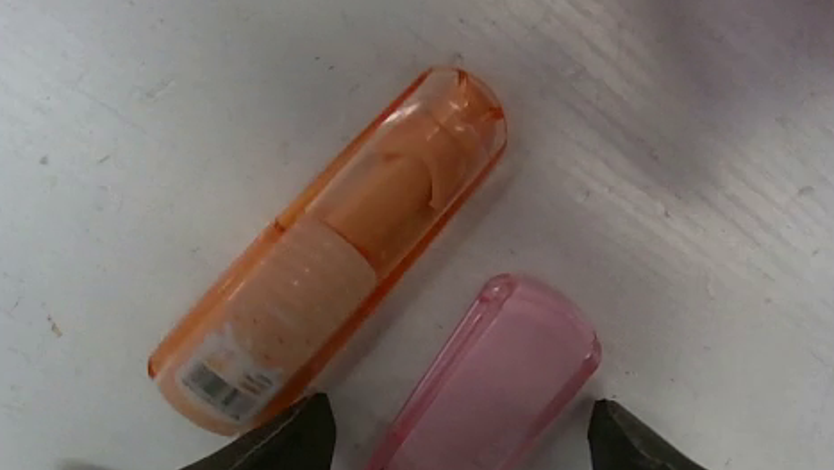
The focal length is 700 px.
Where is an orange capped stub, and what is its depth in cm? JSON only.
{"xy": [338, 251], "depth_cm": 12.6}
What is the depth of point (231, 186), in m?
0.135
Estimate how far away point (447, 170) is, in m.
0.124
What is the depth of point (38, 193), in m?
0.135
